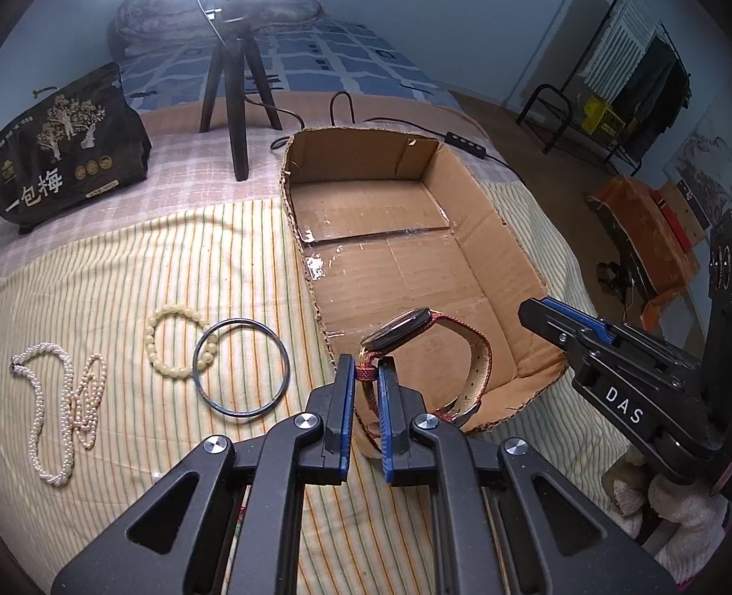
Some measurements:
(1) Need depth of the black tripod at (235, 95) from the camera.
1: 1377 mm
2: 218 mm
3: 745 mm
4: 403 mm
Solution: 2
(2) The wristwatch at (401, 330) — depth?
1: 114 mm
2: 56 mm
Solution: 1
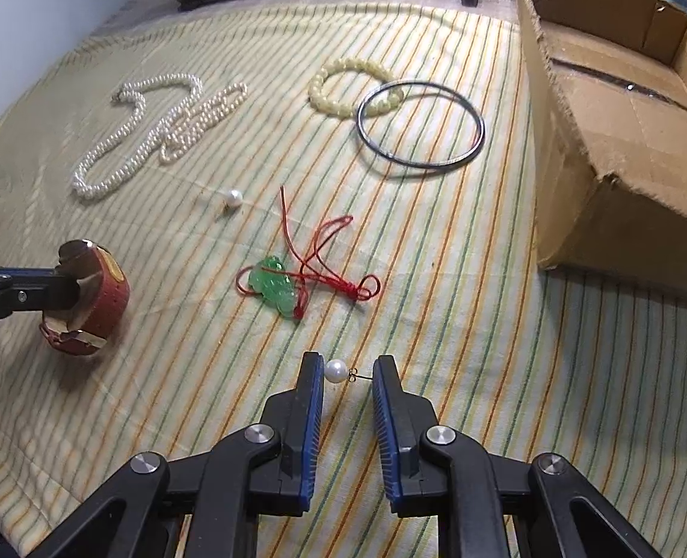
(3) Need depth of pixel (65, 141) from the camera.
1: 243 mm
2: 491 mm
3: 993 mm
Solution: 1
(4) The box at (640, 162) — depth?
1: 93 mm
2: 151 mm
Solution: 2
